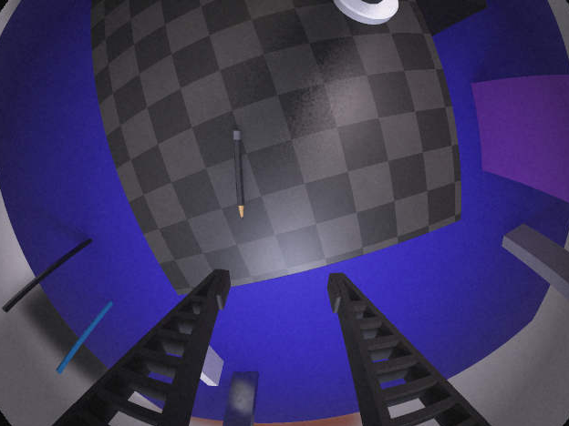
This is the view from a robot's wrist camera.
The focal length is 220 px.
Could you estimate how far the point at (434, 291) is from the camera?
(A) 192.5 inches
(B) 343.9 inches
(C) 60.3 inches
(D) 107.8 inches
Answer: C
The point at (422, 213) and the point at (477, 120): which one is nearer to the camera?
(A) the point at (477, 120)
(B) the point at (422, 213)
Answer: B
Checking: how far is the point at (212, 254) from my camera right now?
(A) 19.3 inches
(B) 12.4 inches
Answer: B
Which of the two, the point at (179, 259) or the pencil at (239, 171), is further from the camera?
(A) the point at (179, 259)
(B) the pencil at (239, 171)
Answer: A
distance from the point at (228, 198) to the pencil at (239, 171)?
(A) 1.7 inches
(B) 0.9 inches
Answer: A
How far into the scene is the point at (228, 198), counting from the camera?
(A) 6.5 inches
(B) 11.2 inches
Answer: B
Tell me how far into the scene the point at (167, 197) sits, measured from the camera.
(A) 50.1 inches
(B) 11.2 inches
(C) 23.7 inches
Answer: B
